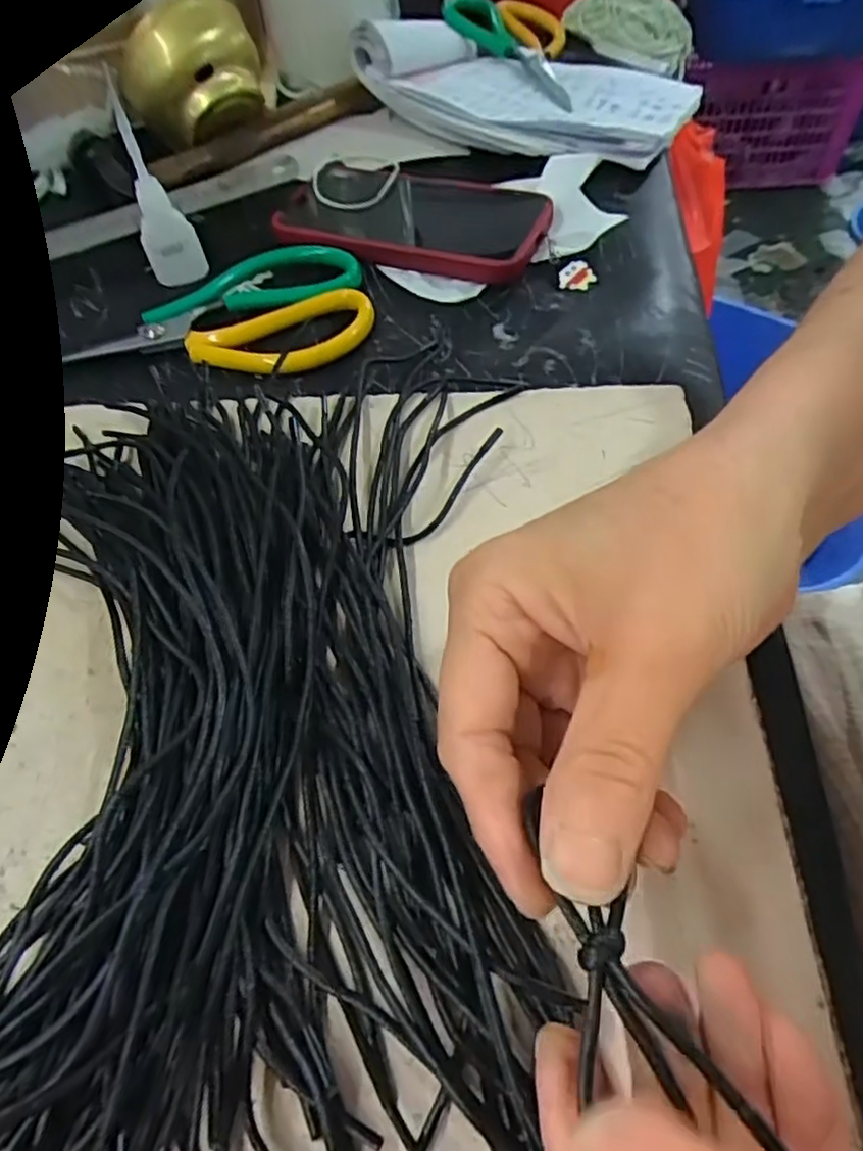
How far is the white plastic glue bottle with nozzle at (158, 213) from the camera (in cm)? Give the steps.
Endpoints: (105, 69), (196, 283)
True size ≈ 12.8 cm
Size in pixels = √((196 - 105)² + (283 - 69)²) = 233 px
Focal length ≈ 700 px
Depth = focal length · true size / size in pixels = 700 · 12.8 / 233 = 38.5 cm
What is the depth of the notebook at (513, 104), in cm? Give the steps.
Endpoints: (351, 59), (674, 138)
True size ≈ 23.1 cm
Size in pixels = √((674 - 351)² + (138 - 59)²) = 333 px
Depth = focal length · true size / size in pixels = 700 · 23.1 / 333 = 48.6 cm
